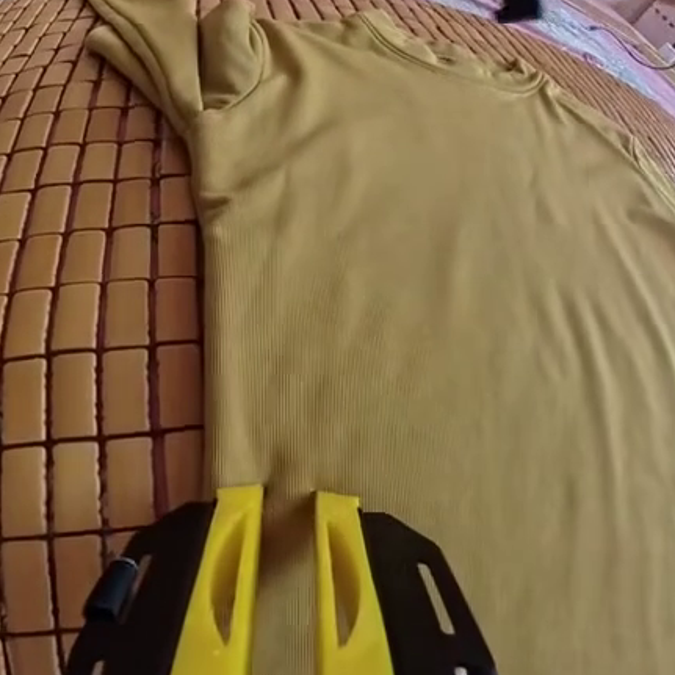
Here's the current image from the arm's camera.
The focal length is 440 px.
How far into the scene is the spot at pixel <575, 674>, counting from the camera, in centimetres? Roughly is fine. 16 cm, roughly.
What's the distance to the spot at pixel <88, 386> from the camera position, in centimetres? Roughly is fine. The camera is 17 cm from the spot at pixel <88, 386>.
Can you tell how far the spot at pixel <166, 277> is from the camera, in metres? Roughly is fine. 0.21 m or so.
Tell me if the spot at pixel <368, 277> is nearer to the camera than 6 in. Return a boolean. False
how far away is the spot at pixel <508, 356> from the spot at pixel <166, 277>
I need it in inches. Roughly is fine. Around 7 in.
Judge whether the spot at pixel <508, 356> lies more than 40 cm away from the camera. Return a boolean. False
